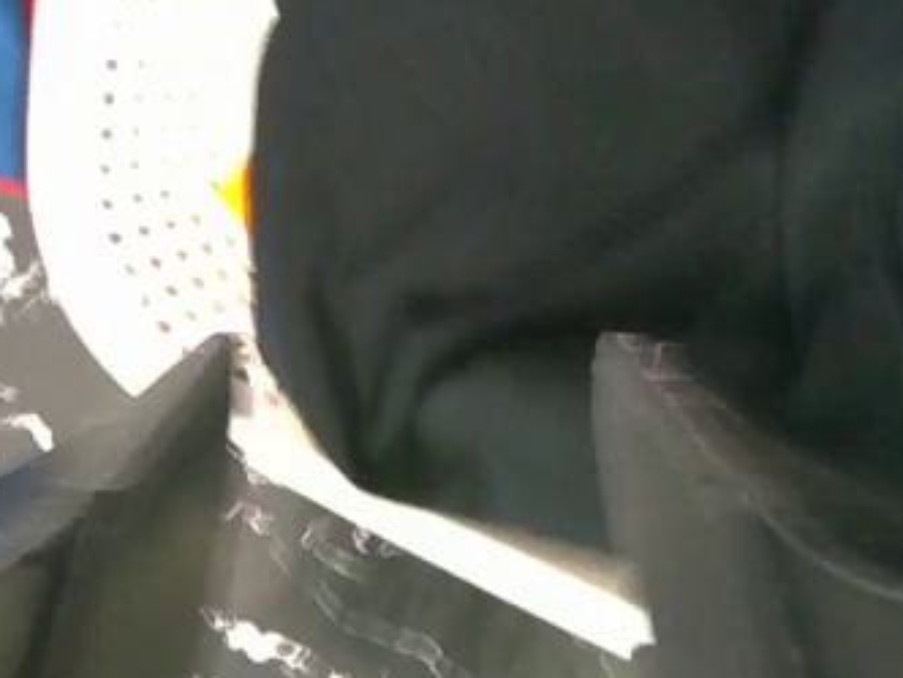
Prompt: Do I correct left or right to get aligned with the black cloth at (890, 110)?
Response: right

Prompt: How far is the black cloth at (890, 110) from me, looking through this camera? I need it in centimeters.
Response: 22.9 cm

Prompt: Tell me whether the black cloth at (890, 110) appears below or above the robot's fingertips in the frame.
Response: above

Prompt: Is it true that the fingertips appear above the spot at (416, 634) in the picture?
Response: yes

